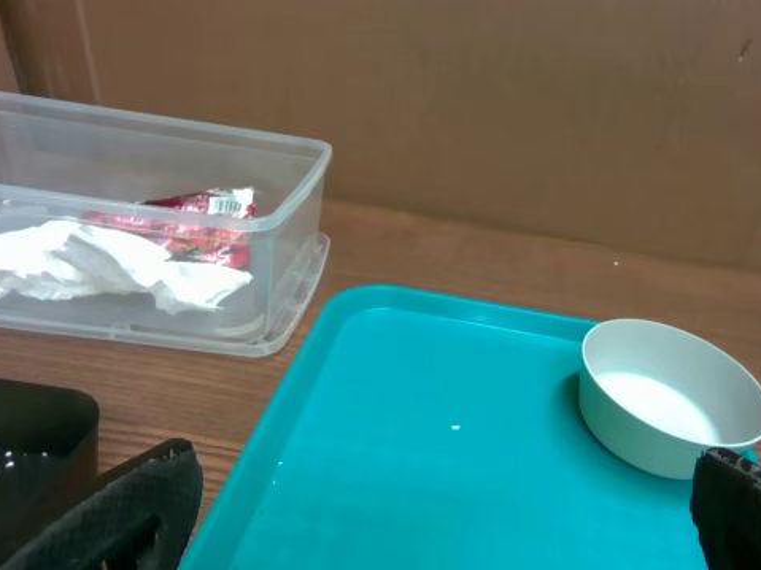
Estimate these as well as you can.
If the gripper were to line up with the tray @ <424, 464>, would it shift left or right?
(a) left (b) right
(a) left
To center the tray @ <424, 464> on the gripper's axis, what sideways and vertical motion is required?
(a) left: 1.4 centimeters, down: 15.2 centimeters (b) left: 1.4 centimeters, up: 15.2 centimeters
(a) left: 1.4 centimeters, down: 15.2 centimeters
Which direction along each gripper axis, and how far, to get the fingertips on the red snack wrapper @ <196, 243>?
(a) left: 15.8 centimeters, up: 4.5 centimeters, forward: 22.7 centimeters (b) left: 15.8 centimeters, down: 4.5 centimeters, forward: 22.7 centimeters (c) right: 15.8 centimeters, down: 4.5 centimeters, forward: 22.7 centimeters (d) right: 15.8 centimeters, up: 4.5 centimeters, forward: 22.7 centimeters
(b) left: 15.8 centimeters, down: 4.5 centimeters, forward: 22.7 centimeters
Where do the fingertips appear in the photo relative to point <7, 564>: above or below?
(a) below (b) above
(b) above
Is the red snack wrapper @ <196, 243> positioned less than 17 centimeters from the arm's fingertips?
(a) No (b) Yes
(a) No
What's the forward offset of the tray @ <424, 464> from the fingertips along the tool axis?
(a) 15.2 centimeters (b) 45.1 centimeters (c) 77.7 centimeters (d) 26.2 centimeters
(a) 15.2 centimeters
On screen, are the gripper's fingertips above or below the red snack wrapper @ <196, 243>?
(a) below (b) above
(a) below
